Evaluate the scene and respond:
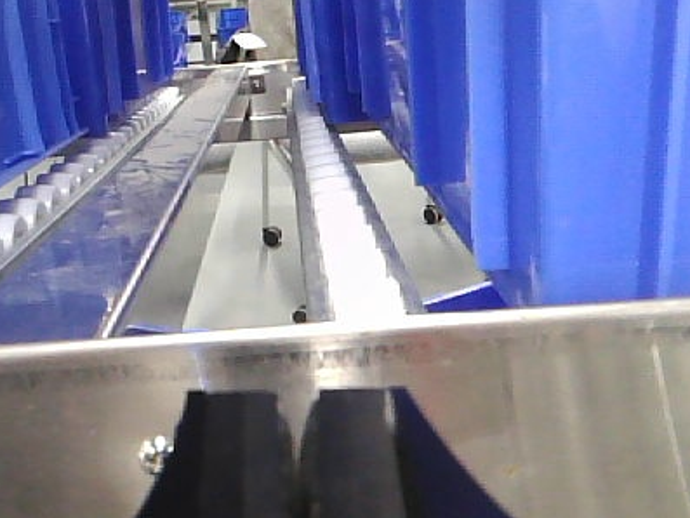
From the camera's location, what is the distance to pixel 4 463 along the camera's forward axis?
0.624 ft

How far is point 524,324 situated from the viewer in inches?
7.25

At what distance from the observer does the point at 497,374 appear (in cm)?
19.1

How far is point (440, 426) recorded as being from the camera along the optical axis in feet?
0.590

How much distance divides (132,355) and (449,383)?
6.6 cm

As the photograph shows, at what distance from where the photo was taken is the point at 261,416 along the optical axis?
10.3 cm

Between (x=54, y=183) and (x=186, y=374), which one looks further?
(x=54, y=183)

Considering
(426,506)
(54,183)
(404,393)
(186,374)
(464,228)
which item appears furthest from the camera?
(54,183)

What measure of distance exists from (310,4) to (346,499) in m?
0.664

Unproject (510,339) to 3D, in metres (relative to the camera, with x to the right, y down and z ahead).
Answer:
(0.035, 0.017, 0.187)

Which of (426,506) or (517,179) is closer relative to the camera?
(426,506)

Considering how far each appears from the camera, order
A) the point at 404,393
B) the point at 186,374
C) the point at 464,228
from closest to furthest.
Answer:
the point at 404,393 < the point at 186,374 < the point at 464,228

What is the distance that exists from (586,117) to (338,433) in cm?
13.7

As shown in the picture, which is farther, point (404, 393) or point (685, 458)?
point (685, 458)

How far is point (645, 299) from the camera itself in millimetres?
208

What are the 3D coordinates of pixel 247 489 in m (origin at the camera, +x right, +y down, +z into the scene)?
(-0.010, 0.024, 0.090)

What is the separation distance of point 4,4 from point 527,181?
34.7cm

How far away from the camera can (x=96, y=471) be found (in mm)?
184

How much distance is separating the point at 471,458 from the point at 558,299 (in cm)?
5.8

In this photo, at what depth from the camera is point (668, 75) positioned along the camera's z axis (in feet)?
0.681

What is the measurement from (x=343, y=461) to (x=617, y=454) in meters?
0.113

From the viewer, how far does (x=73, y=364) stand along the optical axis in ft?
0.585

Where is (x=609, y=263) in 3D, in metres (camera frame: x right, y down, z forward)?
(0.067, 0.001, 0.225)
